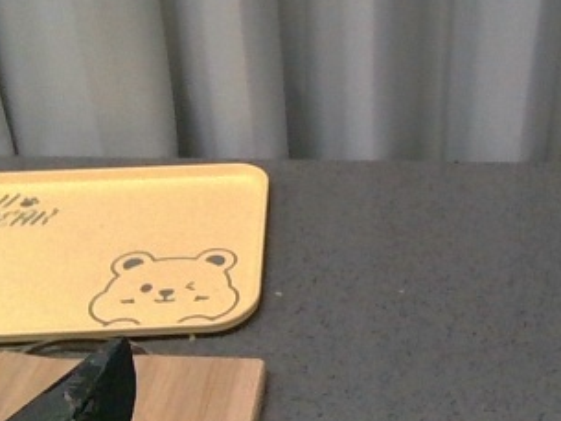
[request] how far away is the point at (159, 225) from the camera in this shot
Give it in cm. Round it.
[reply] 63cm or so.
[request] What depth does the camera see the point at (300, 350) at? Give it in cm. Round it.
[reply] Roughly 49cm.
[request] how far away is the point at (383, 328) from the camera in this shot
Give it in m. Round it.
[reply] 0.51m, roughly.
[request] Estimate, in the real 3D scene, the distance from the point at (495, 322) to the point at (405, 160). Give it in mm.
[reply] Estimated: 288mm.
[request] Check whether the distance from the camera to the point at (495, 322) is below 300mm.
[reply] no
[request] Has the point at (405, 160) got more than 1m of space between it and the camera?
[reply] no
